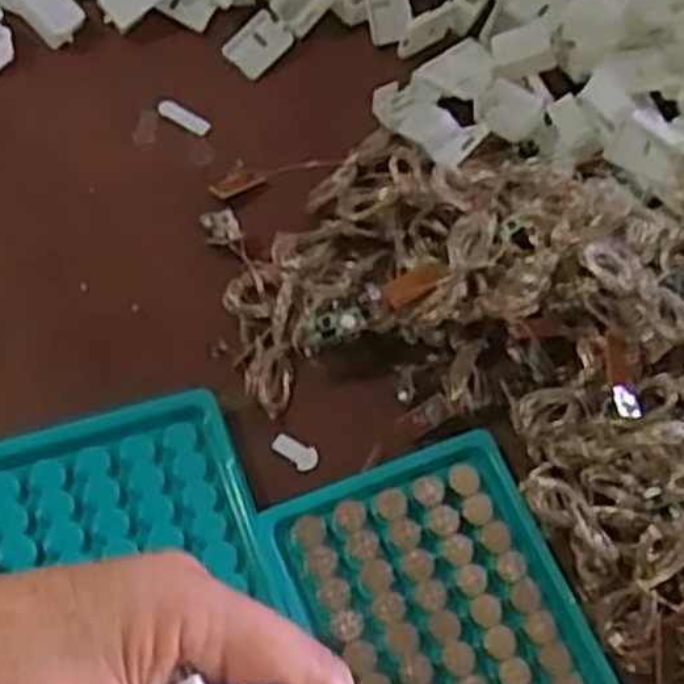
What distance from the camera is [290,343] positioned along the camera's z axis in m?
0.355

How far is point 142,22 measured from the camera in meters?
0.428

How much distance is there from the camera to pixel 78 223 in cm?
38.5

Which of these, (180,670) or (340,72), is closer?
(180,670)

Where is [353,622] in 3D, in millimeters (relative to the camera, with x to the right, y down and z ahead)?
(4, 94, 306)

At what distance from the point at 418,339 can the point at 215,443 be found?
0.284ft

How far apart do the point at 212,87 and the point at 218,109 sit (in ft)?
0.038

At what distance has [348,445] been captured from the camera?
34.9 cm

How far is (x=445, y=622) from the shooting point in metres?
0.313

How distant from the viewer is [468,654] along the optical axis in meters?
0.308

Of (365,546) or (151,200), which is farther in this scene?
(151,200)

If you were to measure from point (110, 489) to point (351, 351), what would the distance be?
10.5 centimetres

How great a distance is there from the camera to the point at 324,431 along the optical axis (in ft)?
1.154

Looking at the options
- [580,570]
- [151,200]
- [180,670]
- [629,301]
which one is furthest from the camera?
[151,200]

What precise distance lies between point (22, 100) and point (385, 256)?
0.168 metres

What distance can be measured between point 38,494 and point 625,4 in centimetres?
31.8

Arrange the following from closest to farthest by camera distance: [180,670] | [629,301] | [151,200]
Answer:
[180,670] → [629,301] → [151,200]

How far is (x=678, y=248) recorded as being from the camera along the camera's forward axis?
404 millimetres

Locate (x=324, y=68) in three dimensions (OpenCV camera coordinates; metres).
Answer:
(-0.008, -0.122, 0.437)

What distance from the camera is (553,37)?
438 millimetres

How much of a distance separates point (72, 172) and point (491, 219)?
0.172 m

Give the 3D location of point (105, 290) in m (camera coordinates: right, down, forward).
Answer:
(-0.094, -0.020, 0.374)
